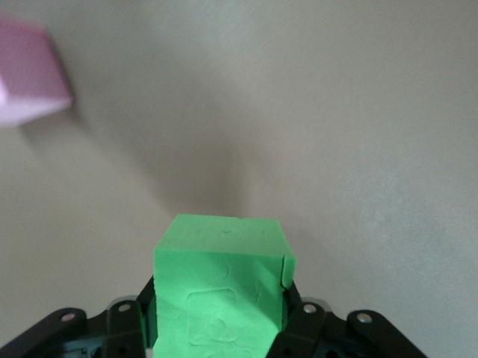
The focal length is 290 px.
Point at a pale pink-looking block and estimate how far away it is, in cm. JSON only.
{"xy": [30, 74], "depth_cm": 20.5}
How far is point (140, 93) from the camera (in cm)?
23.2
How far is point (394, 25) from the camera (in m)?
0.20
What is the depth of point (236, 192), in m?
0.24
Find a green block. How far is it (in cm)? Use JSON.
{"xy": [221, 287], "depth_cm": 12.2}
